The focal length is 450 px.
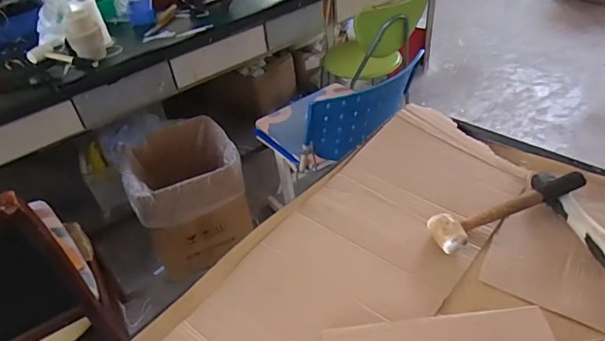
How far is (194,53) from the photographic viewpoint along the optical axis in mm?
1748

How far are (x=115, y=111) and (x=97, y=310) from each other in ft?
2.895

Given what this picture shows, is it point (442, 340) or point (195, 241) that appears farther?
point (195, 241)

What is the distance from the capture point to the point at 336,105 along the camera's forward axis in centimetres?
125.3

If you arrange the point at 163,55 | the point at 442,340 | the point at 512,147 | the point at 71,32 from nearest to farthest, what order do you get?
1. the point at 442,340
2. the point at 512,147
3. the point at 71,32
4. the point at 163,55

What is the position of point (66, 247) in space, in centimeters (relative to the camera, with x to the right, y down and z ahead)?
(-61.4, 19.9, 115.8)

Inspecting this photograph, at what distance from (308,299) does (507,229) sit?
345 mm

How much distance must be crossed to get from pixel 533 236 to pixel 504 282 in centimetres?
10.6

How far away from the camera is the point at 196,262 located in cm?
168.9

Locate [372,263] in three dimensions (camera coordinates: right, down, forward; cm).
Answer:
(10.9, 14.4, 69.0)

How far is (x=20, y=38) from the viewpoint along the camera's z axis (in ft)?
5.832

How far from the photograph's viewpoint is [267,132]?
1.651m

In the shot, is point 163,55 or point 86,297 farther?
point 163,55

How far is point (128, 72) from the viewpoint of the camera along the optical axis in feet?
5.224

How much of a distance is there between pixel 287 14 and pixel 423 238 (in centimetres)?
144.2

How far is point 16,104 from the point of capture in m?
1.468

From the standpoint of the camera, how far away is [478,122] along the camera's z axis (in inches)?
95.23

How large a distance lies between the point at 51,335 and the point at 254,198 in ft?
3.458

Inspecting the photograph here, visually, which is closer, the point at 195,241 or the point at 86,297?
the point at 86,297

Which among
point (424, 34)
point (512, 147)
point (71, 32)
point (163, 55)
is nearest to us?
point (512, 147)

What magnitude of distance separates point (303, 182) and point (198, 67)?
26.37 inches

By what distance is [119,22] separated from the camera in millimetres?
1828

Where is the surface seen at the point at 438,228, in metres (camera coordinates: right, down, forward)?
(0.214, 0.091, 0.699)
